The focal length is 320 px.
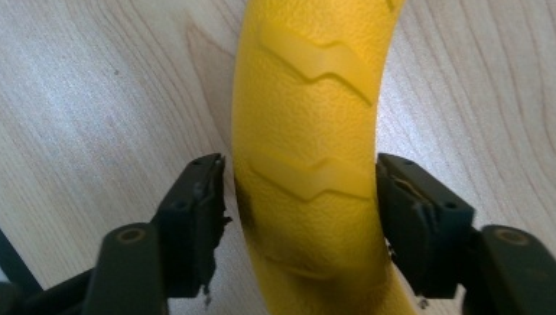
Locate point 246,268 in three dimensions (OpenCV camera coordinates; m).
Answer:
(-0.012, 0.043, 0.121)

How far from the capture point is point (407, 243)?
7.2cm

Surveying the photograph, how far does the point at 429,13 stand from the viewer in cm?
10.8

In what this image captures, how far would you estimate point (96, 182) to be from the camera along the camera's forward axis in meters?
0.116

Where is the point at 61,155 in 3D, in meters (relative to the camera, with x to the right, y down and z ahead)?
(-0.080, -0.001, 0.114)

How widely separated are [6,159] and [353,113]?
0.127 meters

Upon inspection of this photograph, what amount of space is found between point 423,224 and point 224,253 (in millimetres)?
78

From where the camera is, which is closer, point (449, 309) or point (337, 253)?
point (337, 253)

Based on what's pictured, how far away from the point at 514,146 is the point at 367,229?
0.084m

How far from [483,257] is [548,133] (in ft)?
0.277

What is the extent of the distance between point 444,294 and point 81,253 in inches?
4.91

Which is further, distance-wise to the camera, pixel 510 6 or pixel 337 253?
pixel 510 6

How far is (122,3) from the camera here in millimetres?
107

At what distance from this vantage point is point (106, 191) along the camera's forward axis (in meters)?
0.117

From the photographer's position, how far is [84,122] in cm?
11.2

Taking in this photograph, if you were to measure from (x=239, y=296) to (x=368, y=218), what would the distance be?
3.05 inches

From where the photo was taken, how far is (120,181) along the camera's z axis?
11.6cm

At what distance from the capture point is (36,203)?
11.7 centimetres

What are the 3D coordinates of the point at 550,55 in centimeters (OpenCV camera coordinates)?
(9.5, -3.6, 11.1)

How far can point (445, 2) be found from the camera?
108mm

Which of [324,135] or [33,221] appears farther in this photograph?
[33,221]
